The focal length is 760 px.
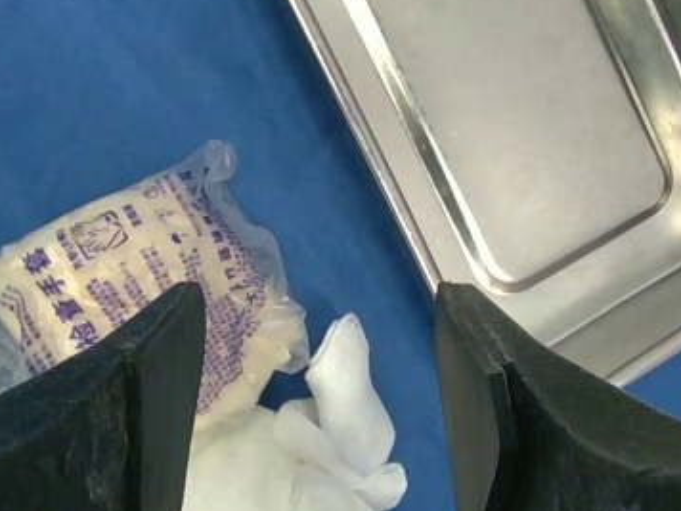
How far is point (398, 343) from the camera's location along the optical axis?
27.9 cm

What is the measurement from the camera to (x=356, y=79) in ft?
0.897

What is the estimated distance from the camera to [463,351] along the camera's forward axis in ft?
0.377

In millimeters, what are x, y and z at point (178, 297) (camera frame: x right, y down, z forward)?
(-28, 7, 134)

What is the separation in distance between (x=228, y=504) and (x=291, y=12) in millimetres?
150

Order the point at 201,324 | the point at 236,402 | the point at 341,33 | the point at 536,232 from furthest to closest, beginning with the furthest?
the point at 536,232 → the point at 341,33 → the point at 236,402 → the point at 201,324

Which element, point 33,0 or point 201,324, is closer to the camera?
point 201,324

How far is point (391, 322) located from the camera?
27.8cm

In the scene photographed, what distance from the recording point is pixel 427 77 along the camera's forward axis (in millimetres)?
280

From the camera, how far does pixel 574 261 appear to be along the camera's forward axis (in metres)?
0.296

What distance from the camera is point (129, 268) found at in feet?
0.745

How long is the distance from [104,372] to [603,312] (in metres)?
0.240

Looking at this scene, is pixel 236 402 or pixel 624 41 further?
pixel 624 41

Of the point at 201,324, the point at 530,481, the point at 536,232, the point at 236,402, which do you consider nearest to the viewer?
the point at 530,481

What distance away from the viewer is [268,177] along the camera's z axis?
266 mm

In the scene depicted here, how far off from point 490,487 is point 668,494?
5.3 cm

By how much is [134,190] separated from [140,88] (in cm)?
3.9

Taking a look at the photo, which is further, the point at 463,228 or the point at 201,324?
the point at 463,228

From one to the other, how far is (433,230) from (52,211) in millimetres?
134

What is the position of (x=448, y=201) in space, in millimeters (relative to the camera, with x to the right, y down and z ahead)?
(41, -20, 283)

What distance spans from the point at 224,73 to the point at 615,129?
0.156 m

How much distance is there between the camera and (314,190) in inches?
10.64

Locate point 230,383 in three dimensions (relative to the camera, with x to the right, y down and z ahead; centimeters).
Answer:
(-3.3, 3.8, 23.0)
